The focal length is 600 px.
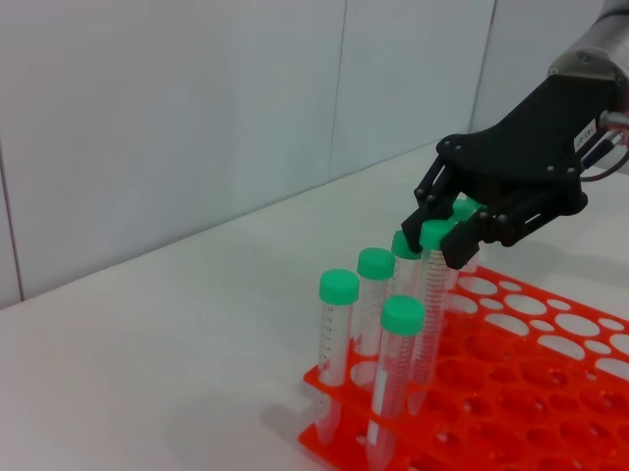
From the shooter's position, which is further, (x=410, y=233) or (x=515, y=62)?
(x=515, y=62)

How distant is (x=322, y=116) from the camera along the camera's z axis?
2.230ft

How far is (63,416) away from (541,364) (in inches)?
11.32

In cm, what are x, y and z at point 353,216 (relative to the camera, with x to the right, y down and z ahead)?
(5.0, -2.4, 65.7)

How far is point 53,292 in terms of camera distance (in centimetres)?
47.6

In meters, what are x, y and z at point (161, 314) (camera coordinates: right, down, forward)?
(-0.112, 0.059, 0.462)

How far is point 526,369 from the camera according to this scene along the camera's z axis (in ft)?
1.196

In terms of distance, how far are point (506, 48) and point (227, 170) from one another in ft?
1.794

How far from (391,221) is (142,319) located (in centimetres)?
30.7

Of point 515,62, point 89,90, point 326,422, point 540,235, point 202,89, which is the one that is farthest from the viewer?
point 515,62

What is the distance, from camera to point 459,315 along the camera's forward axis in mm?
405

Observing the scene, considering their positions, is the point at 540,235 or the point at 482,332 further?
the point at 540,235

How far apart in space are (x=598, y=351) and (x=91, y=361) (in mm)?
330

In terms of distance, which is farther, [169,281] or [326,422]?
[169,281]

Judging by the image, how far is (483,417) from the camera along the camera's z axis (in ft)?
1.056

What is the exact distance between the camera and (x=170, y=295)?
486 millimetres

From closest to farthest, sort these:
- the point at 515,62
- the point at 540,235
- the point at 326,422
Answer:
the point at 326,422 < the point at 540,235 < the point at 515,62

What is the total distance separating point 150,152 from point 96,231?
0.081 meters

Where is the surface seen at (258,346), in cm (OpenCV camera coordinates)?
(-3.5, 7.9, 43.6)

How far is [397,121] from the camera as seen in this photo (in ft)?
2.654

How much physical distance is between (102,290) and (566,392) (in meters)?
0.345

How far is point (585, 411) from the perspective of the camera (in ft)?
1.097

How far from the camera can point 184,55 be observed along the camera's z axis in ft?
1.658
